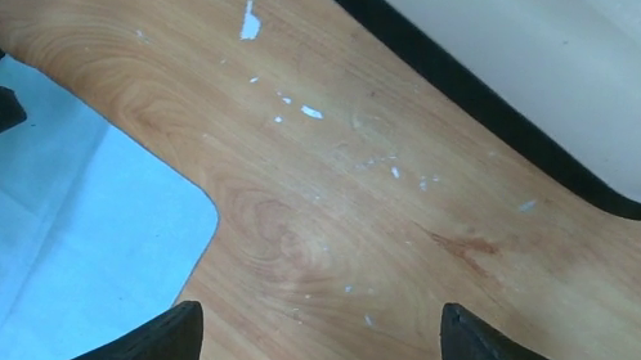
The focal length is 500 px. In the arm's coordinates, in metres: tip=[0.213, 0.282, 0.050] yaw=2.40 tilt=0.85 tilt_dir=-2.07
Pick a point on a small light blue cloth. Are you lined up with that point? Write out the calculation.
Small light blue cloth: pixel (71, 237)
Spot straight below the gripper: (350, 298)
Offset right in the picture ≈ -0.125 m
Offset up in the picture ≈ 0.021 m
Picture right, in the arm's axes = (cos(yaw), sin(yaw)) = (cos(2.40), sin(2.40)) = (-0.737, 0.675)
Picture up, in the arm's axes = (-sin(yaw), cos(yaw)) = (-0.675, -0.737)
Move = offset right * picture right + offset up * picture up = -0.125 * (-0.737, 0.675) + 0.021 * (-0.675, -0.737) = (0.078, -0.100) m
New position = tip + move = (0.213, 0.282) + (0.078, -0.100) = (0.291, 0.182) m
Distance to move = sqrt(0.078^2 + (-0.100)^2) = 0.127 m
Lined up (within 0.02 m)? 0.127 >= 0.02, so no
